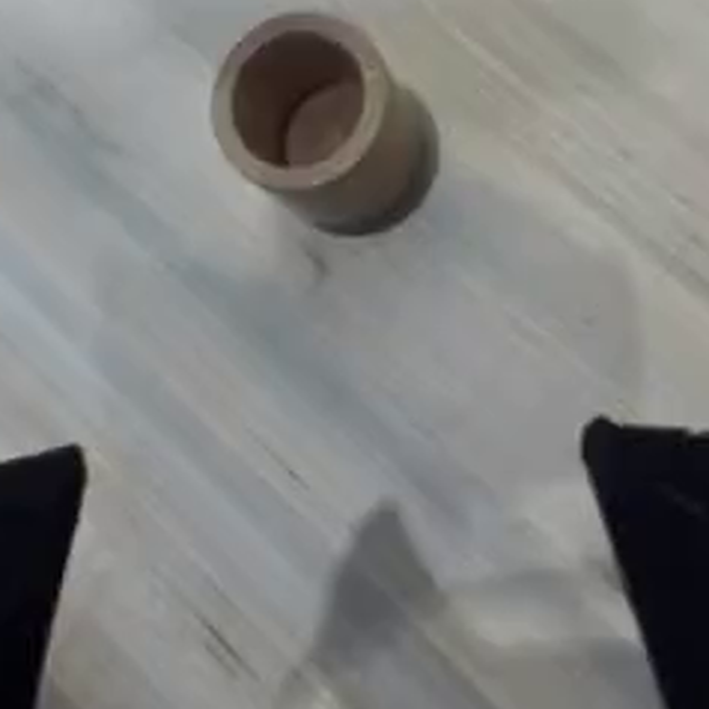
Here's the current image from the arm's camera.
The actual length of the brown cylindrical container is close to 3.2in.
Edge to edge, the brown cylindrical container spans 2.1in.
